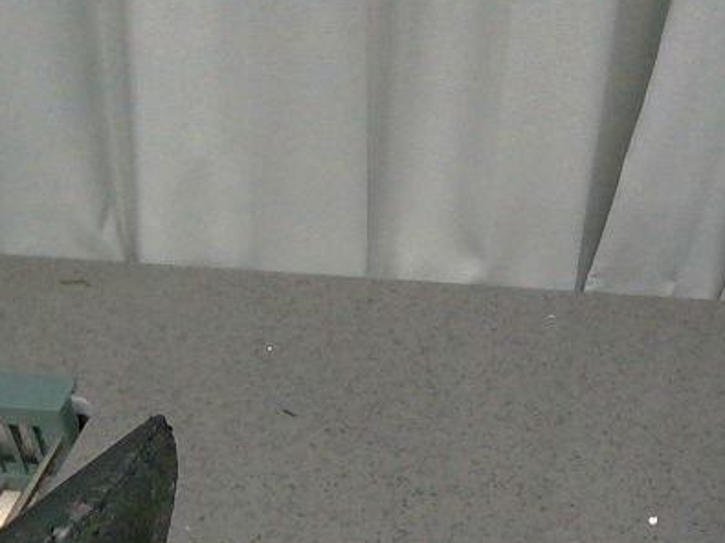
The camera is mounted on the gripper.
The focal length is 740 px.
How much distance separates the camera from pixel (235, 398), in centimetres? around 53.0 cm
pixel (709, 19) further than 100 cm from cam no
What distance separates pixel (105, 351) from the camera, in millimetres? around 577 mm
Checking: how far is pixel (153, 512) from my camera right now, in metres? around 0.091 m
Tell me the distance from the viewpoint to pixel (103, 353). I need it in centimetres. around 57.5 cm
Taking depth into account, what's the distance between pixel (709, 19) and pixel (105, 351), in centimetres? around 51.5 cm
